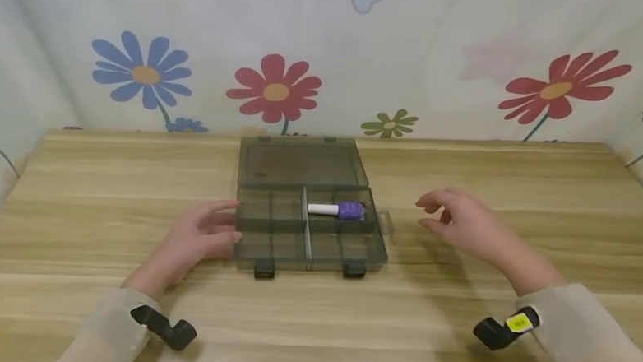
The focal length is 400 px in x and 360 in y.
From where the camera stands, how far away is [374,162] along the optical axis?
679 millimetres

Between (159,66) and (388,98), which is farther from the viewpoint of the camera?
(388,98)

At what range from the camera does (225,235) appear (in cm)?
51.5

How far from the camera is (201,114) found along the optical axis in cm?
66.7

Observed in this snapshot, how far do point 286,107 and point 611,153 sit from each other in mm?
572

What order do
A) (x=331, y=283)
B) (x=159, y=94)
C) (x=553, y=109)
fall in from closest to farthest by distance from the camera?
1. (x=331, y=283)
2. (x=159, y=94)
3. (x=553, y=109)

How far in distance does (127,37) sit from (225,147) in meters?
0.260

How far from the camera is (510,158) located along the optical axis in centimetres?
73.9

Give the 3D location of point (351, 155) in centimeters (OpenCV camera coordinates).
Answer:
(4.8, -4.8, 69.4)

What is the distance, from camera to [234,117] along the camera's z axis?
2.216 feet

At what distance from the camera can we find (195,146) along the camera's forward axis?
2.278ft

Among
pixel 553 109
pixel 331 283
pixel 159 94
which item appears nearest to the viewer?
pixel 331 283

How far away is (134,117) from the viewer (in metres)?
0.664

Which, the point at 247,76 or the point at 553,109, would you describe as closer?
the point at 247,76

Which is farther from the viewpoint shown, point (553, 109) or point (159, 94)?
point (553, 109)

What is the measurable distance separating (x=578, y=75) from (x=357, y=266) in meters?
0.450

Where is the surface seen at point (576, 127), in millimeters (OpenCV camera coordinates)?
(428, -105, 765)

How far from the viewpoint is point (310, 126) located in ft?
2.351

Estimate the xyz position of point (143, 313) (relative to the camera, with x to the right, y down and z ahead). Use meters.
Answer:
(-0.188, 0.156, 0.418)

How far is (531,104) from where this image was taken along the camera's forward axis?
0.708m

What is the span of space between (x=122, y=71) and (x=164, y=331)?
0.417 m

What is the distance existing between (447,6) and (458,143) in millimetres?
298

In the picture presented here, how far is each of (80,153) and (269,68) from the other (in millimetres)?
369
